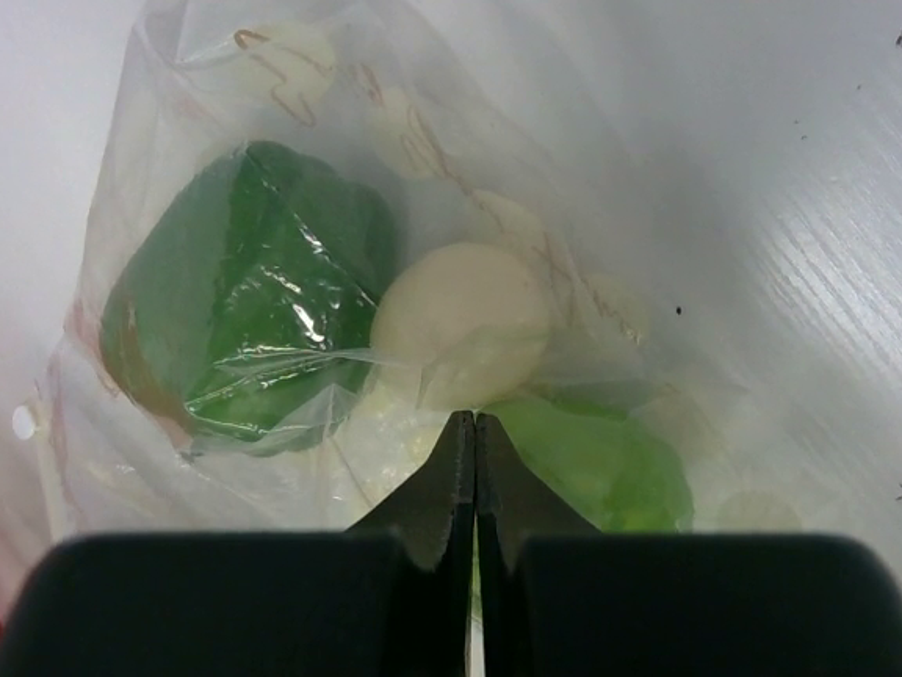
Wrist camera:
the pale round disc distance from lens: 0.19 meters
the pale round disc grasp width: 0.05 meters
